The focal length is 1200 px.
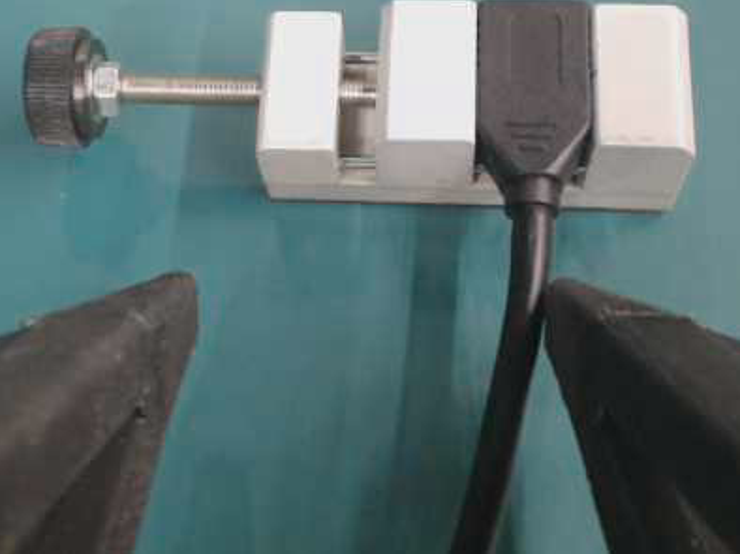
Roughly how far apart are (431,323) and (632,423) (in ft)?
0.18

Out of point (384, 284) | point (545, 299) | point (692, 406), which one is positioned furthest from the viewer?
point (384, 284)

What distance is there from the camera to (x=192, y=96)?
0.583 feet

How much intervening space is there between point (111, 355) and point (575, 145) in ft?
0.23

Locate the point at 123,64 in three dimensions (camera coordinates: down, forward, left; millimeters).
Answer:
(-35, 196, 41)

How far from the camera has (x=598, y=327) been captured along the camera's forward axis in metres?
0.14

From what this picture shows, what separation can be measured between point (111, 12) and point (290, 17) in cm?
4.1

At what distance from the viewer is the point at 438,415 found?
0.17 m

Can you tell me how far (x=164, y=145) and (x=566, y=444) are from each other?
3.05 inches

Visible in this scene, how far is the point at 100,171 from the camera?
188 millimetres

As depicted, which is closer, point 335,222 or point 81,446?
point 81,446

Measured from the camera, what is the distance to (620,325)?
0.14 m

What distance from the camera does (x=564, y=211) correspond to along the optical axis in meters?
0.18

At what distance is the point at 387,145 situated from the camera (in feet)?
0.54

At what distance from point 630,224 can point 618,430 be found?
0.05 m

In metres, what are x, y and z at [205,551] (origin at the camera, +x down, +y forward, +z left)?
(0.037, 0.164, 0.022)

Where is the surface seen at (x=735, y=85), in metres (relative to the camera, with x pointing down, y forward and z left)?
(-0.030, 0.189, -0.057)

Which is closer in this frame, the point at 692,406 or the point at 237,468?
the point at 692,406

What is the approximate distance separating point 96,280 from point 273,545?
0.160ft

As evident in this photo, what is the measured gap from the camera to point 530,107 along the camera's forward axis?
162 mm

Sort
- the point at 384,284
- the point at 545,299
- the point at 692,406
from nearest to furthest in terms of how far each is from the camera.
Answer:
the point at 692,406 → the point at 545,299 → the point at 384,284

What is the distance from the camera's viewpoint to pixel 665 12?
166mm

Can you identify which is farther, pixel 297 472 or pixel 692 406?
pixel 297 472
